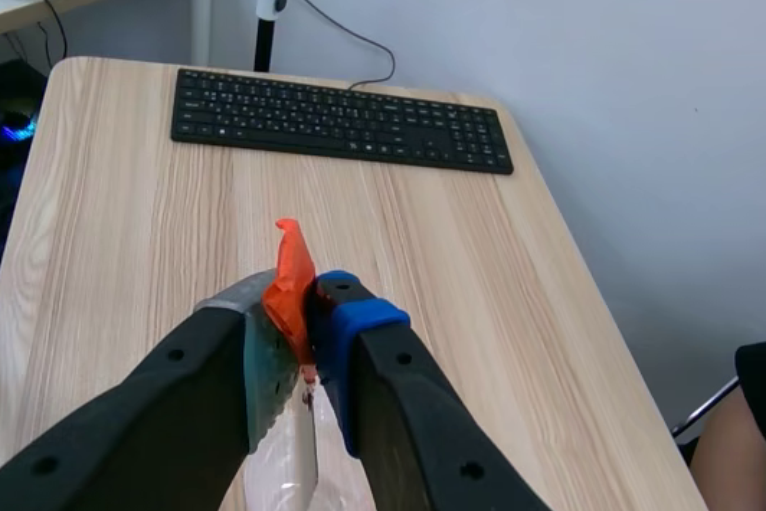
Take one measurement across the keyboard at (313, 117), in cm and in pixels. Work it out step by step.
Physical size ≈ 41.6 cm
Endpoints: (173, 103), (505, 137)
Apparent size = √((505 - 173)² + (137 - 103)²) = 334 px
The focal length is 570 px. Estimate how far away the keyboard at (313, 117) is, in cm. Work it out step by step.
Depth = focal length × physical size / apparent size = 570 × 41.6 / 334 = 71.0 cm
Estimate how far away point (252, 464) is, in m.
0.427
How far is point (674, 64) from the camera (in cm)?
66.6
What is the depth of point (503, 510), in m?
0.060
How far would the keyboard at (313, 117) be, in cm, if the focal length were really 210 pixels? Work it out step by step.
Depth = focal length × physical size / apparent size = 210 × 41.6 / 334 = 26.2 cm
